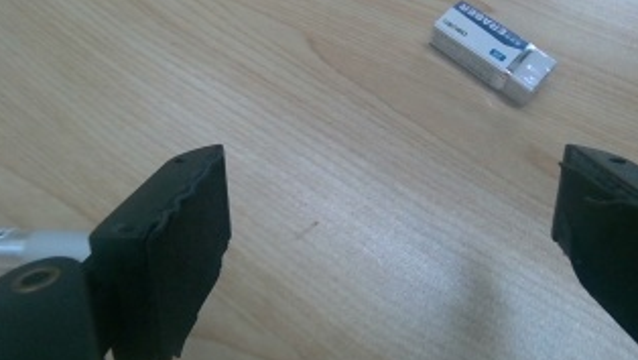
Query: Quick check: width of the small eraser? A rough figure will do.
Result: 19 millimeters
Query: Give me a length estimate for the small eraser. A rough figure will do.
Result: 42 millimeters
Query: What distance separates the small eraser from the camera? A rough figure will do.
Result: 159 millimeters
